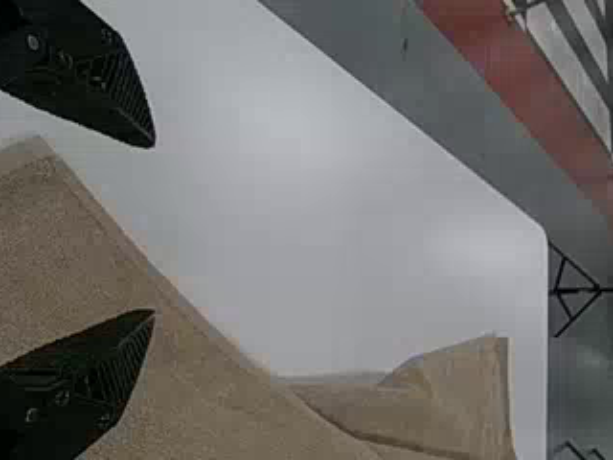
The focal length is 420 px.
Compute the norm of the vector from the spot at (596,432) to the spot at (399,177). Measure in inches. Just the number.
154.3
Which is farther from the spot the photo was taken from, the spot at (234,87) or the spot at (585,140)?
spot at (585,140)
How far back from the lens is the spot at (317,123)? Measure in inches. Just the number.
16.4
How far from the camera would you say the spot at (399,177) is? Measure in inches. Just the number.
19.5
